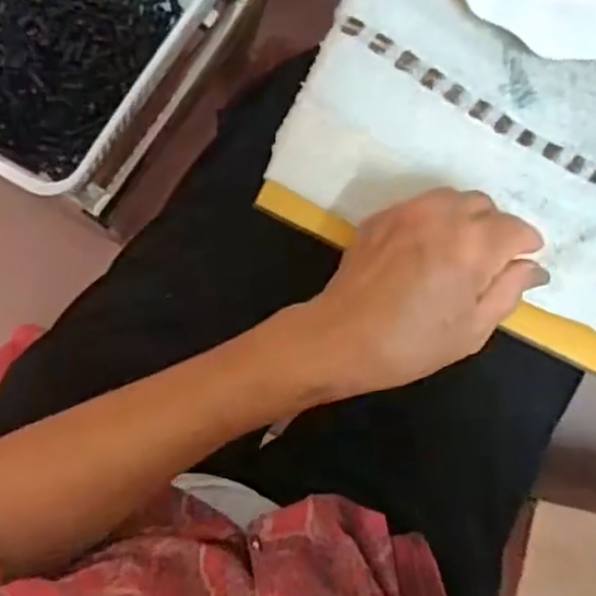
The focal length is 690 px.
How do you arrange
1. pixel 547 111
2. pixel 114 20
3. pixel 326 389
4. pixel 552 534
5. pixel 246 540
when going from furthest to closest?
pixel 552 534
pixel 114 20
pixel 547 111
pixel 246 540
pixel 326 389

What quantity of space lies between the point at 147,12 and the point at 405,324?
1.585ft

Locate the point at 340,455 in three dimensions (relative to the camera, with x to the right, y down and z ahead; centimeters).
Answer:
(3.1, 11.8, 52.2)

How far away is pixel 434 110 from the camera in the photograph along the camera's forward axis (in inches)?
15.56

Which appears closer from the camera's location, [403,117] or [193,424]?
[193,424]

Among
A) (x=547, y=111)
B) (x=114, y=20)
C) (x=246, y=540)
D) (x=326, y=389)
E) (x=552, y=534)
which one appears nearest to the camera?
(x=326, y=389)

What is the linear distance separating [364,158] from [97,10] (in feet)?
1.262

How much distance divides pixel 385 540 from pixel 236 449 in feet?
0.493

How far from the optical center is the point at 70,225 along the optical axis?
85.6cm

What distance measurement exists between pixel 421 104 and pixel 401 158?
34mm

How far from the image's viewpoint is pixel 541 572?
27.90 inches

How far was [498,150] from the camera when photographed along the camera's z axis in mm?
403

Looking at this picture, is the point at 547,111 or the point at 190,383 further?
the point at 547,111

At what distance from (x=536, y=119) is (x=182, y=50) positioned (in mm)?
399

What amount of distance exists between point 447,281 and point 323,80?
0.150m

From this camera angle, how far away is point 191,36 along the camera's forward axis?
0.691 m

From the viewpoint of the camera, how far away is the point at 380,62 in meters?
0.387

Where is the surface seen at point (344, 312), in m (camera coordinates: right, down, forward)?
(0.021, 0.006, 0.315)

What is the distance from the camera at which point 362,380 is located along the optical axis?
30.7 centimetres

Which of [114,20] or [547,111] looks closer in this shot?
[547,111]

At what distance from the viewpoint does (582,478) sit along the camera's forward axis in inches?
34.24

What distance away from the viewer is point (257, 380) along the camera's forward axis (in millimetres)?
312

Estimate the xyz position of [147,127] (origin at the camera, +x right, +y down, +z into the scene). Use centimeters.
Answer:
(-14.9, -16.9, 66.6)
